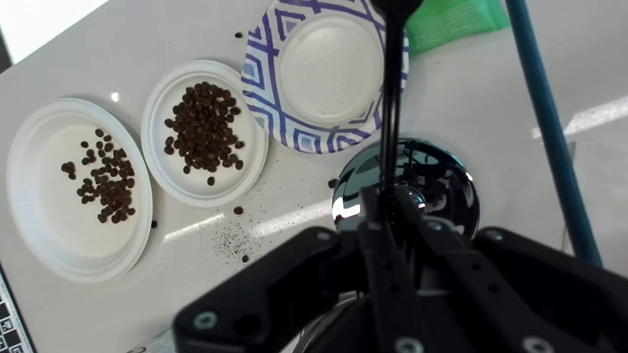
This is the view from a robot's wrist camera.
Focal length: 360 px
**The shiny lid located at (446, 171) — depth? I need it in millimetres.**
Approximately 305 millimetres.

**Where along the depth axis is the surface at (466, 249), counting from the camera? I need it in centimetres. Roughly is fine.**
Approximately 11 centimetres.

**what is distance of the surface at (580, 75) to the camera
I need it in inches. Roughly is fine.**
Approximately 11 inches.

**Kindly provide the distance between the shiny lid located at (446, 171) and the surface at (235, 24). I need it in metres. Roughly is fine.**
Approximately 0.25 metres.

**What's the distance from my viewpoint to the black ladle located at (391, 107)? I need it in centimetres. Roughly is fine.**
Approximately 14 centimetres.

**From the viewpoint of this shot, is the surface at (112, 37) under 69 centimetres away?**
Yes.

